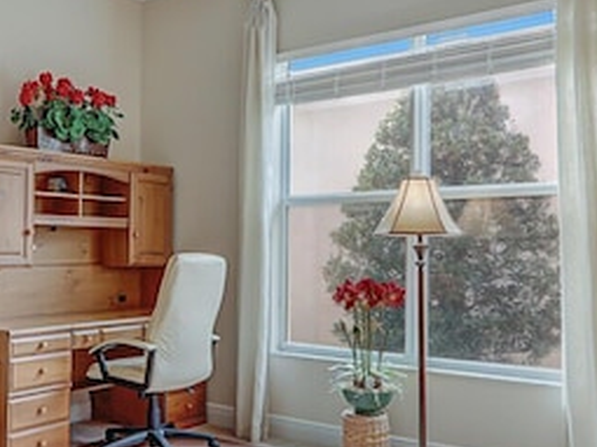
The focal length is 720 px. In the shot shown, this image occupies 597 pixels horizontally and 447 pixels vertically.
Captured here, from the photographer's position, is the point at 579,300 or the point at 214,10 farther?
the point at 214,10

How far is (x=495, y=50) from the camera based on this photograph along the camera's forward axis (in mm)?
3894

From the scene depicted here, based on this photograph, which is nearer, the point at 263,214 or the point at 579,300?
the point at 579,300

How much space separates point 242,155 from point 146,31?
1470mm

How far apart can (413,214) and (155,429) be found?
1913 mm

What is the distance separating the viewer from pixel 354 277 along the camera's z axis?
4375 mm

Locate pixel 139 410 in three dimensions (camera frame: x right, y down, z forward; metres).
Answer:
(-1.07, 1.24, 4.70)

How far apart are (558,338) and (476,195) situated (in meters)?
0.83

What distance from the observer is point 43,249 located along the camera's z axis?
4.51 metres

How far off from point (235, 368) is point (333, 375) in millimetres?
739

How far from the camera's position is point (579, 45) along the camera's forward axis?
11.5 feet

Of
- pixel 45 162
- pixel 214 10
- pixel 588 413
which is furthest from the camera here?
pixel 214 10

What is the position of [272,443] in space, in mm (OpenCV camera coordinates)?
(-174, 1346, 4429)

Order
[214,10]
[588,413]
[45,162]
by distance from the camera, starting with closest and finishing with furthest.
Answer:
[588,413]
[45,162]
[214,10]

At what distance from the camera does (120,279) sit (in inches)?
199

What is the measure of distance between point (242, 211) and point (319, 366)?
1.08 m

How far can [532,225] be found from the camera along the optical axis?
3827 millimetres

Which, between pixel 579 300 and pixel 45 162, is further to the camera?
pixel 45 162

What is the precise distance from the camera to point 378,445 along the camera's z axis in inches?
152

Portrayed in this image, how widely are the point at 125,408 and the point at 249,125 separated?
2069 millimetres

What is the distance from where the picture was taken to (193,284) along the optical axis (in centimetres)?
385

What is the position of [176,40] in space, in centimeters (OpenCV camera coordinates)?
(-90, -133, 513)

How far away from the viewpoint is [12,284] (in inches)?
168
